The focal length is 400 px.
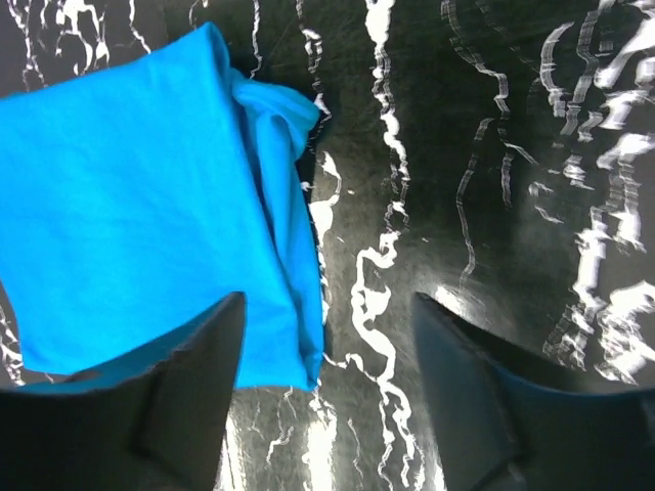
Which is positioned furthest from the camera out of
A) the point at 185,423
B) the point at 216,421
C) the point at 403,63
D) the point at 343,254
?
the point at 343,254

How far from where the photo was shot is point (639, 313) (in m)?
0.21

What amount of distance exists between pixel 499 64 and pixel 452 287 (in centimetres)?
11.8

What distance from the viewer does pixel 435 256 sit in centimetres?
22.8

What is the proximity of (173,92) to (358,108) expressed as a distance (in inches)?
3.88

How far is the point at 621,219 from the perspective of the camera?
0.648ft

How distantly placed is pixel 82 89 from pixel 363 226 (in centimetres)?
17.8

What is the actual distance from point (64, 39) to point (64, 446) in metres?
0.29

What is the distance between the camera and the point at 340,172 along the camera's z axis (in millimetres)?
229

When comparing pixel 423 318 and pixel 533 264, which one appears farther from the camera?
pixel 533 264

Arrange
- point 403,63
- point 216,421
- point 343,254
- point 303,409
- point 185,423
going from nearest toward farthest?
point 185,423
point 216,421
point 403,63
point 343,254
point 303,409

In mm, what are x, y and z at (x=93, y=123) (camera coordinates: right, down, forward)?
(-138, -74, 231)

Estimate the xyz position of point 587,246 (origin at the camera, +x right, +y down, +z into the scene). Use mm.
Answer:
(132, -2, 205)

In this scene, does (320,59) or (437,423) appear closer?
(437,423)

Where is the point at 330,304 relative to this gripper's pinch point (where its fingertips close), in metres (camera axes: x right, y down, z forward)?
(0.001, 0.015, 0.105)

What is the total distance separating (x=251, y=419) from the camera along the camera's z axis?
0.30 meters

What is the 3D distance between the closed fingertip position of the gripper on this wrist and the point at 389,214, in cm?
9.5

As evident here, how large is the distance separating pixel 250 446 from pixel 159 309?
131mm

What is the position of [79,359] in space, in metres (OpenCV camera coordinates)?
(-0.187, 0.081, 0.294)

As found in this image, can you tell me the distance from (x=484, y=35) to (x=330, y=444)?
271mm

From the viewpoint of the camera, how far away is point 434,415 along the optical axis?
12.0cm

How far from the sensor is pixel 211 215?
0.760 ft

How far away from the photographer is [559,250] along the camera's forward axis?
0.686 feet

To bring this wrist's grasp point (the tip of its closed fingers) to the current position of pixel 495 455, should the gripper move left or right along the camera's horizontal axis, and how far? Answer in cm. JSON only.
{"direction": "right", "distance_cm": 3.3}

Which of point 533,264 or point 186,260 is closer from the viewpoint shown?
point 533,264

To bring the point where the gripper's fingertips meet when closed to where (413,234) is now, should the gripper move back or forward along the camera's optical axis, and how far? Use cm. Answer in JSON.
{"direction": "forward", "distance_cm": 7.9}

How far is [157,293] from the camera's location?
0.26m
